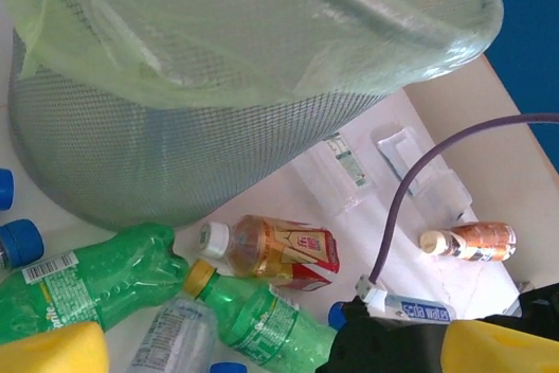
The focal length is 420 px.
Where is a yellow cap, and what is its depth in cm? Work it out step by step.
Location: (199, 278)
Edges: (187, 291), (208, 263)
Span in the image = √((208 - 187)² + (291 - 263)²) = 35 px
True span ≈ 2.8 cm
Distance from the camera = focal length · true span / span in the image = 420 · 2.8 / 35 = 33.6 cm
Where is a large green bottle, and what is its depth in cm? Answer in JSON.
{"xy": [86, 289], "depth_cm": 25.8}
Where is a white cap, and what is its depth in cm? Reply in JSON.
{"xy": [214, 240], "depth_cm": 35.1}
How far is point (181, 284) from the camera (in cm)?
30.9
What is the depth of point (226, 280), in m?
0.334
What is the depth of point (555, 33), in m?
0.632
